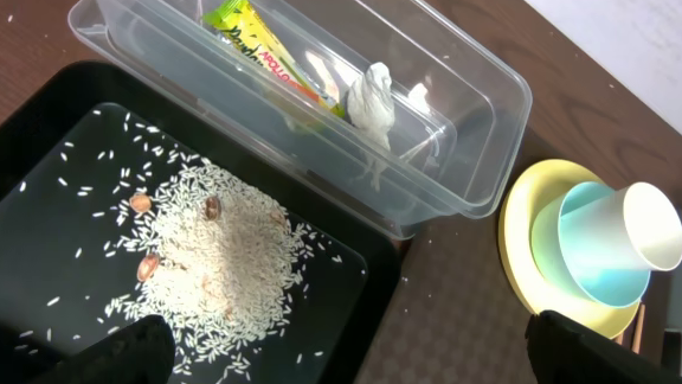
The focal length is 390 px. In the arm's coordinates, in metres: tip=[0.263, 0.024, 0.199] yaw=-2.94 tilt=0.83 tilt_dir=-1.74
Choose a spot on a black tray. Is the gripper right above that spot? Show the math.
Black tray: at (30, 225)
Spot straight below the gripper: (242, 322)
Gap right in the picture ≈ -0.142 m
Gap up in the picture ≈ 0.060 m
Picture right, in the arm's axes = (cos(yaw), sin(yaw)) = (cos(-2.94), sin(-2.94)) = (-0.980, -0.200)
Picture up, in the arm's axes = (-sin(yaw), cos(yaw)) = (0.200, -0.980)
Move = gap right × picture right + gap up × picture up = -0.142 × (-0.980, -0.200) + 0.060 × (0.200, -0.980) = (0.151, -0.030) m
New position = tip + move = (0.263, 0.024) + (0.151, -0.030) = (0.414, -0.006) m
Distance to move = √(0.151² + (-0.030)²) = 0.154 m
Lined up (within 0.02 m)? 0.154 ≥ 0.02, so no
